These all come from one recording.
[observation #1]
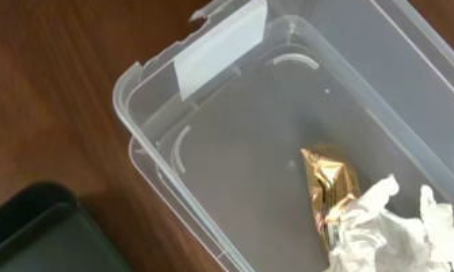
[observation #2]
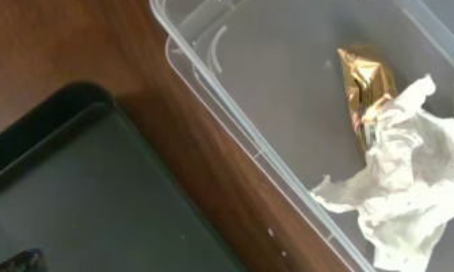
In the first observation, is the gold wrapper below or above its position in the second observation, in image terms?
below
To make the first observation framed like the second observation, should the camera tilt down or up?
down
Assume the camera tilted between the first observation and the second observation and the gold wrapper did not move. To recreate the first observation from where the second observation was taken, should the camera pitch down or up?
up
